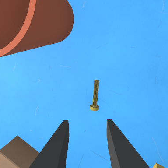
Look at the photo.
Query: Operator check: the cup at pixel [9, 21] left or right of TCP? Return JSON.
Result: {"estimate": "left"}
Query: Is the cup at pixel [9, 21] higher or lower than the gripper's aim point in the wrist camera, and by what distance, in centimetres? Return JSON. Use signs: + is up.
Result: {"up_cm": 6.6}
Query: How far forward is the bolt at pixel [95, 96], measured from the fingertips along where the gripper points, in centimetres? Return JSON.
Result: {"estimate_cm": 5.8}
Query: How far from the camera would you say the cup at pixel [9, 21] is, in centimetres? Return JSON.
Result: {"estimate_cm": 14.2}
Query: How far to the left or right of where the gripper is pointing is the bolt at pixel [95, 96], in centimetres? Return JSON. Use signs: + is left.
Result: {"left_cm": -0.8}
